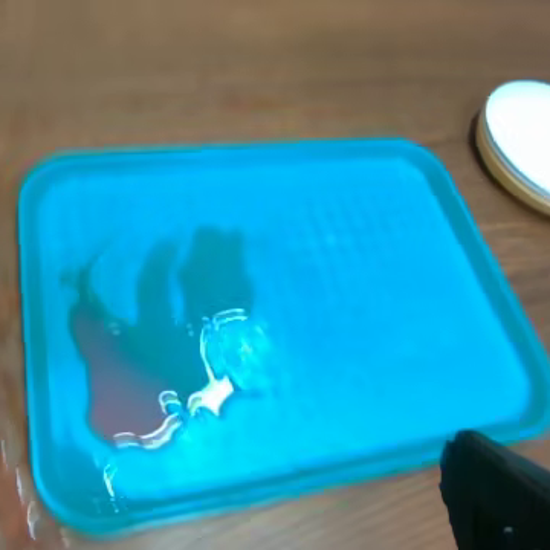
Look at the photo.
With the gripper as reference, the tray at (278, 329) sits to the right.
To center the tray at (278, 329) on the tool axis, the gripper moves 6 centimeters right and 14 centimeters down.
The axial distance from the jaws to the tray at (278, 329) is 27 centimeters.
